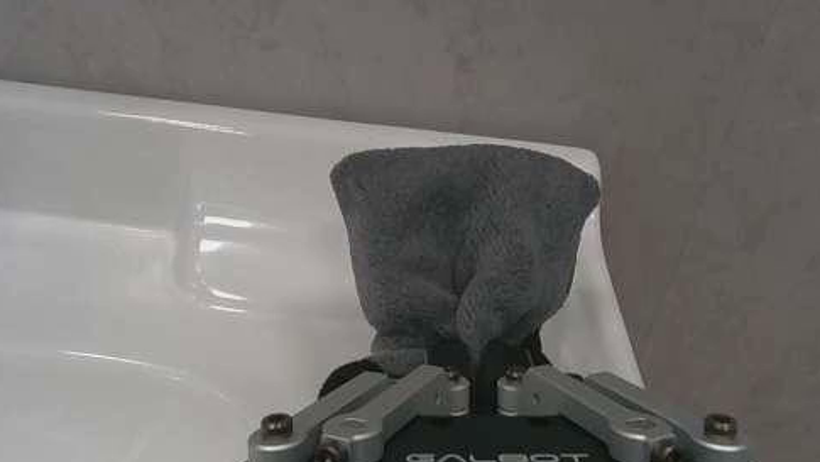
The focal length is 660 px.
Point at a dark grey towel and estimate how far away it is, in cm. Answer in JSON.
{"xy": [462, 231], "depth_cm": 22.8}
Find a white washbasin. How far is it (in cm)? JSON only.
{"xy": [132, 276], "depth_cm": 33.7}
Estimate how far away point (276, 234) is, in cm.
33.7
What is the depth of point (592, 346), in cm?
28.8
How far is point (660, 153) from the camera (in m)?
0.37
